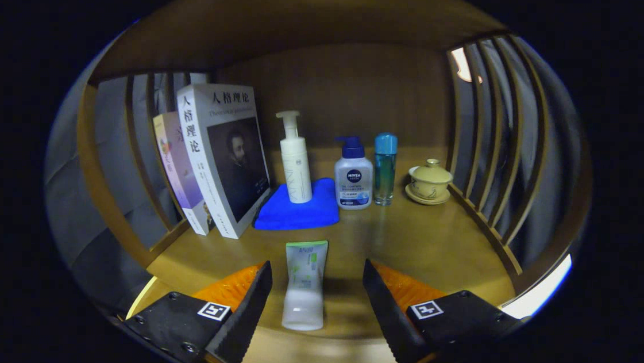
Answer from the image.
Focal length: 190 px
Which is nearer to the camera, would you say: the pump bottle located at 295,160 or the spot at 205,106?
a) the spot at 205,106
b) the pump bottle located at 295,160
a

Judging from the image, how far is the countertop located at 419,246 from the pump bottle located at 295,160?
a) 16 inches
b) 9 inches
b

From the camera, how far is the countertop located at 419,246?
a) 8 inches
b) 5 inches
a

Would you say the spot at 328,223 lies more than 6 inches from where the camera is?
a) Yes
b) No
a

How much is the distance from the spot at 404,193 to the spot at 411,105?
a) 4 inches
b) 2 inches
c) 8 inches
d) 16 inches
c

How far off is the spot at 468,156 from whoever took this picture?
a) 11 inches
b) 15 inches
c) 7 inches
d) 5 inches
a

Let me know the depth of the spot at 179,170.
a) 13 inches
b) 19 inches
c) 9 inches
c

